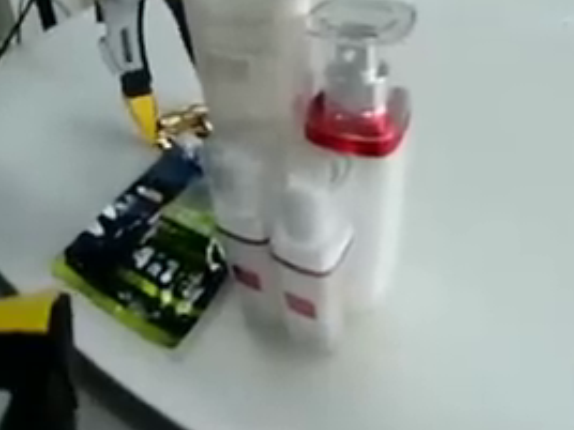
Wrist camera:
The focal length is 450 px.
Measured from the camera, the surface at (97, 112) is 41 cm away.
The surface at (313, 31) is at a depth of 15 cm.
Between the surface at (495, 146) and the surface at (292, 54), the one more in the foreground is the surface at (292, 54).
The picture puts the surface at (405, 347) at a depth of 23 cm.
The surface at (247, 204) lies at roughly 18 cm from the camera.
